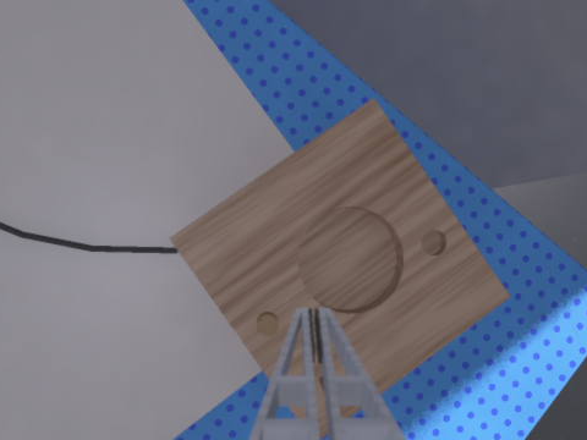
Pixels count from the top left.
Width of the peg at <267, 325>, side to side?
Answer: 10 millimetres
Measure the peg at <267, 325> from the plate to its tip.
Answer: 7 millimetres
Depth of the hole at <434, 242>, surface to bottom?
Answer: 6 millimetres
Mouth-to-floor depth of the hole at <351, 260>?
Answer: 11 millimetres
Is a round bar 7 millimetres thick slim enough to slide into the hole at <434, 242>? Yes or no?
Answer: Yes
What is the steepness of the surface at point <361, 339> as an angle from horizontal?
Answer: 0 degrees
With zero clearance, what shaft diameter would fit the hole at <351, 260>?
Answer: 52 millimetres
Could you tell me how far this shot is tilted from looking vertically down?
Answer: 5 degrees
